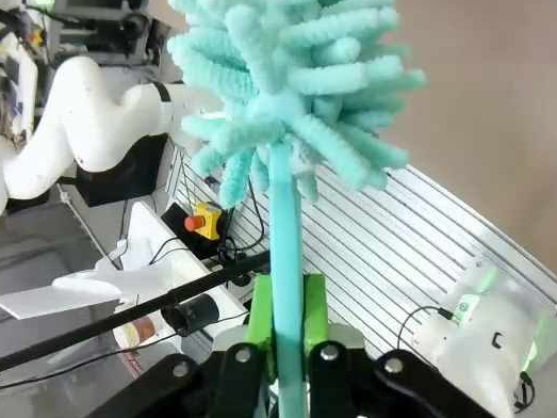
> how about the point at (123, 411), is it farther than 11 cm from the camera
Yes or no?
no
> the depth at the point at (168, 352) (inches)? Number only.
41.3
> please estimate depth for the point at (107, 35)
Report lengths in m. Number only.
2.055
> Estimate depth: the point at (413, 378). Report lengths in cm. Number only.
8.8
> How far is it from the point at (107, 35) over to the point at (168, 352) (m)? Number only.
1.949
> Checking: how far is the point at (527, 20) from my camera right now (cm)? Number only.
36.9
